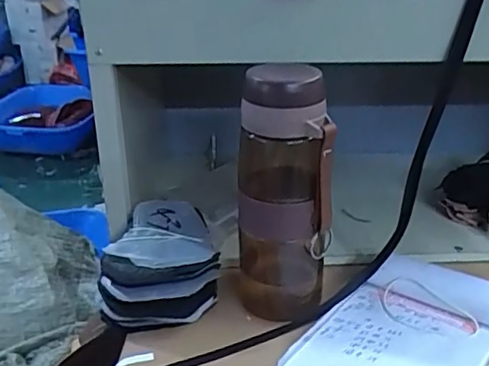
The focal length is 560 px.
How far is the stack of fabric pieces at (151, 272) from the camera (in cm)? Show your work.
Opposite edges: (158, 199), (158, 327)
Physical span: about 11.8 cm
Span in pixels = 327 - 199 = 128 px
Distance from the camera = focal length * physical span / span in pixels = 560 * 11.8 / 128 = 51.6 cm
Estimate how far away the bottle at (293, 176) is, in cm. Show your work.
Opposite edges: (291, 63), (278, 321)
Physical span: about 22.5 cm
Span in pixels = sqrt((291 - 278)^2 + (321 - 63)^2) = 258 px
Distance from the camera = focal length * physical span / span in pixels = 560 * 22.5 / 258 = 48.8 cm
